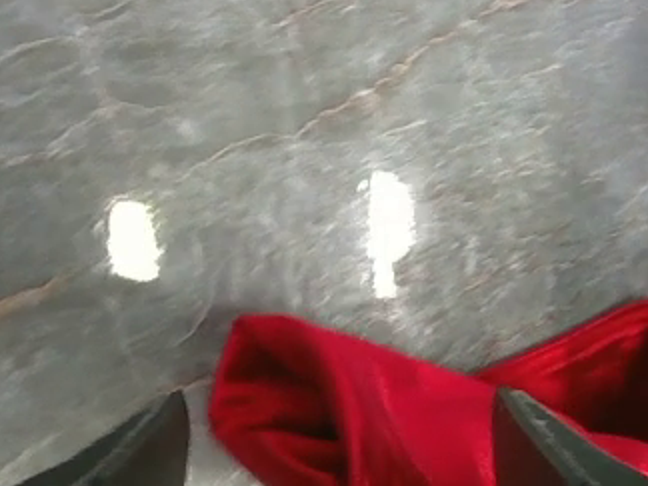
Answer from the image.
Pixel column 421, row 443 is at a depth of 16 centimeters.
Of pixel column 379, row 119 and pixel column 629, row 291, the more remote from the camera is pixel column 629, row 291.
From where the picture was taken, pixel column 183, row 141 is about 17 centimeters away.
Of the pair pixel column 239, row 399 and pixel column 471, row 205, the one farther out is pixel column 471, row 205.
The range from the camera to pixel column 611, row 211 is 24 centimeters.
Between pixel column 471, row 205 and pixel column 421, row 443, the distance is 7 centimeters.
